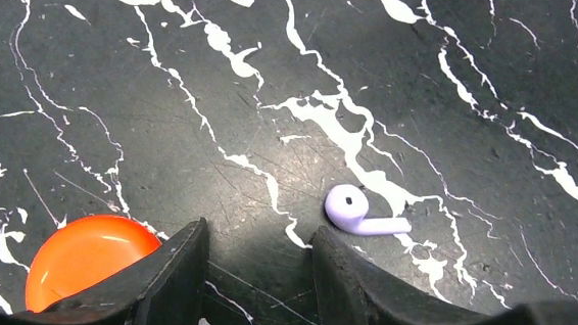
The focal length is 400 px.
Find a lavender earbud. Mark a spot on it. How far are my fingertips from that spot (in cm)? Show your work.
Where the fingertips would meet: at (258, 234), depth ≈ 14.9 cm
Lavender earbud: at (346, 203), depth ≈ 14.8 cm
Ahead = object depth − fingertip depth = 14.8 − 14.9 = -0.1 cm
Right of the fingertips ≈ 3.3 cm
Down from the fingertips ≈ -1.1 cm
Total distance = √(ahead² + right² + down²) = √((-0.1)² + 3.3² + (-1.1)²) = 3.5 cm
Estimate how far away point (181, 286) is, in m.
0.106
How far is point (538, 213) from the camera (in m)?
0.154
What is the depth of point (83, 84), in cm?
16.1
